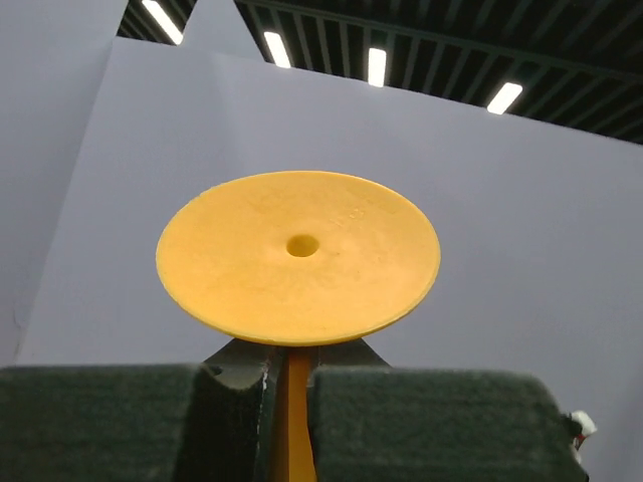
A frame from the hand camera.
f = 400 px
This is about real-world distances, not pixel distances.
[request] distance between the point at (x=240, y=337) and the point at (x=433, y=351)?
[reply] ~0.55 meters
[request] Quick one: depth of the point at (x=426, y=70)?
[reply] 2.48 meters, roughly.
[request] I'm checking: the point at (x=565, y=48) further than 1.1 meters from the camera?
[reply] Yes.
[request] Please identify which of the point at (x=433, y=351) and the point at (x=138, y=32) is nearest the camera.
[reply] Looks like the point at (x=433, y=351).
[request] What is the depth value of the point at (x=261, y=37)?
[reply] Its depth is about 2.49 meters.
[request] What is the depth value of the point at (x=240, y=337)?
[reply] The point at (x=240, y=337) sits about 0.09 meters away.
